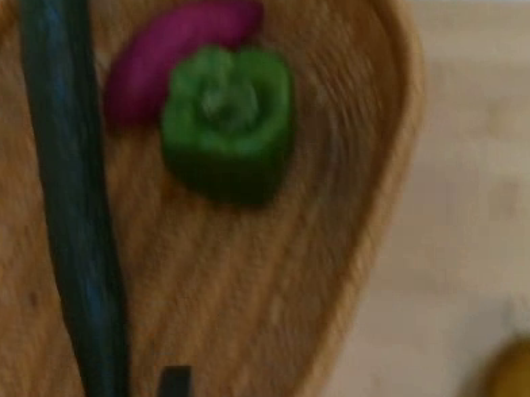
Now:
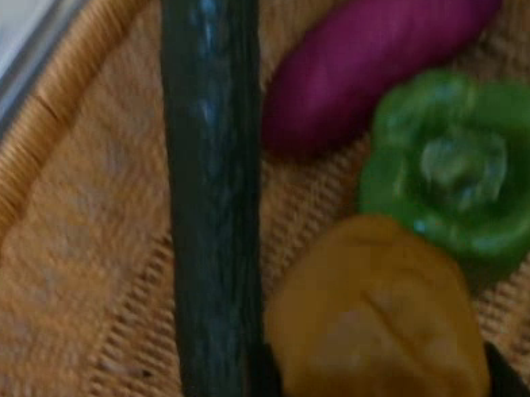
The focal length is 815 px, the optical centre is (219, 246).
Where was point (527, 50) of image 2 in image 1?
[283, 44]
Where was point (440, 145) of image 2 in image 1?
[212, 90]
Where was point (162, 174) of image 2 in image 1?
[35, 156]
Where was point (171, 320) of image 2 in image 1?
[48, 261]
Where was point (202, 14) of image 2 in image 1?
[47, 21]
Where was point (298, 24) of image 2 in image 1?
[126, 40]
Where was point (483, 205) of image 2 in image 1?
[243, 126]
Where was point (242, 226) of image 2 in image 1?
[91, 169]
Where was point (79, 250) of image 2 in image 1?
out of view
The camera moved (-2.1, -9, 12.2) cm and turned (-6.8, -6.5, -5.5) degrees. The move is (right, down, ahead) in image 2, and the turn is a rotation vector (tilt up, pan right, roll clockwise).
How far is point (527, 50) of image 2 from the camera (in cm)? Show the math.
Match in image 1: (283, 44)
Lens distortion: small
Corrected for the turn = (283, 44) rotated by (6.8, 6.5, 5.5) degrees = (407, -55)
Disparity in x = 407 - 527 = -120 px
Pixels from centre = 407 - 219 = 188 px
Depth = (focal length * move right - pixels from centre * move ahead) / disparity = (815 * (-2.1) - 188 * 12.2) / (-120) = (-1711.5 - 2293.6) / (-120) = -4005.1 / (-120) = 33.4 cm
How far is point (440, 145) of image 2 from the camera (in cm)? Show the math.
Match in image 1: (212, 90)
Lens distortion: small
Corrected for the turn = (212, 90) rotated by (6.8, 6.5, 5.5) degrees = (326, -10)
Disparity in y = -10 - 145 = -155 px
Pixels from centre = -10 - 246 = -256 px
Depth = (focal length * move down - pixels from centre * move ahead) / disparity = (815 * (-9) - (-256) * 12.2) / (-155) = (-7335 - (-3123.2)) / (-155) = -4211.8 / (-155) = 27.2 cm
